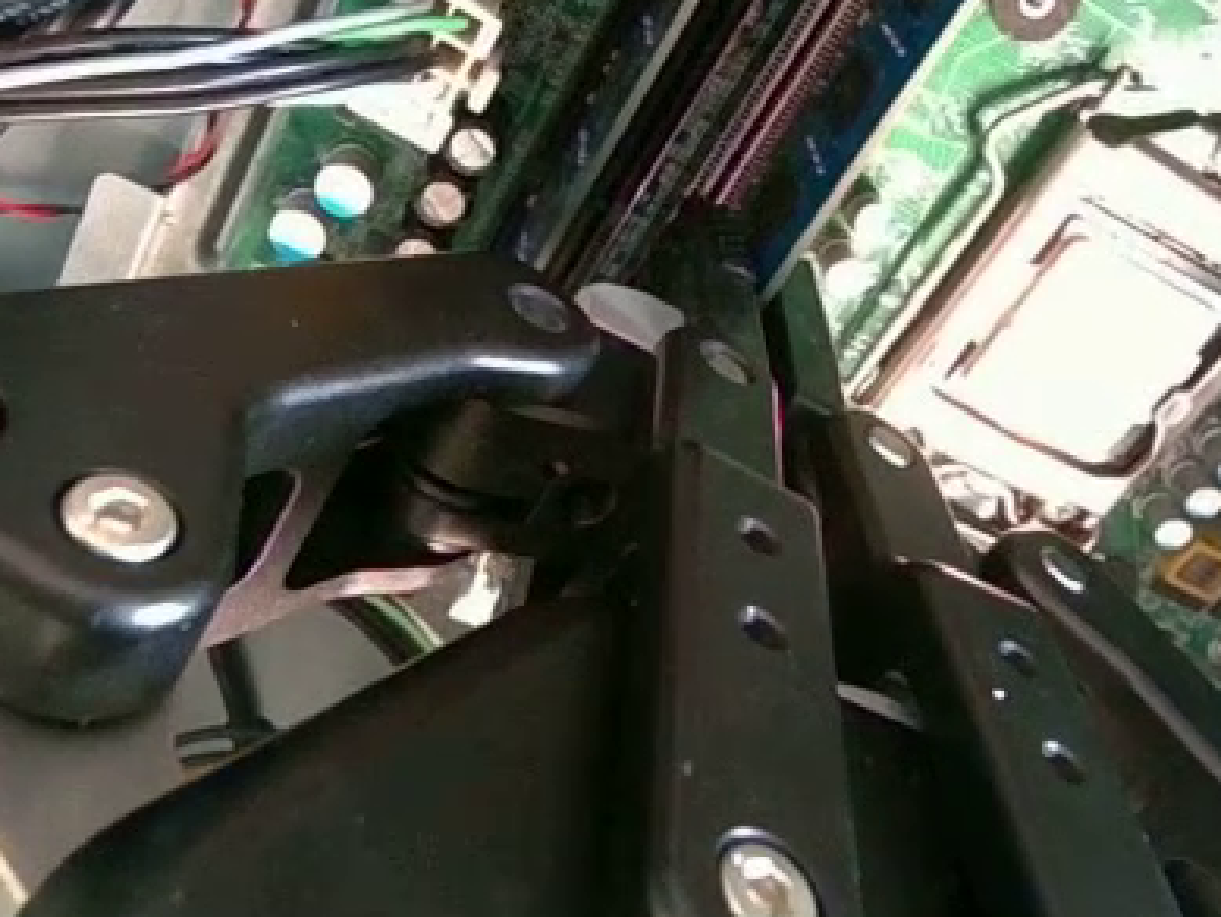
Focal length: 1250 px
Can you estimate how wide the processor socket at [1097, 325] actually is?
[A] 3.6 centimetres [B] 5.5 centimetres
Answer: [B]
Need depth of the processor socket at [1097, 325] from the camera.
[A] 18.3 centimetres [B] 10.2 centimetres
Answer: [A]
